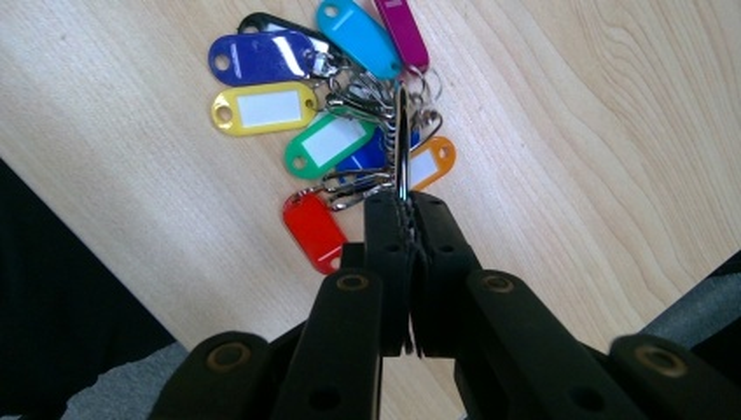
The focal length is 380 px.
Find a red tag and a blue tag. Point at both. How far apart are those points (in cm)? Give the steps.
Red tag: pixel (311, 226), depth ~ 18.5 cm
Blue tag: pixel (263, 56), depth ~ 17.1 cm
Offset in the image plane ~ 8.0 cm
Depth offset = 18.5 - 17.1 = 1.4 cm
Distance = sqrt(offset in the image plane**2 + depth offset**2) = sqrt(8.0**2 + 1.4**2) = 8.1 cm
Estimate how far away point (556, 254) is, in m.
0.228
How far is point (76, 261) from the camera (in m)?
0.208
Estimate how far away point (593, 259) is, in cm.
23.5
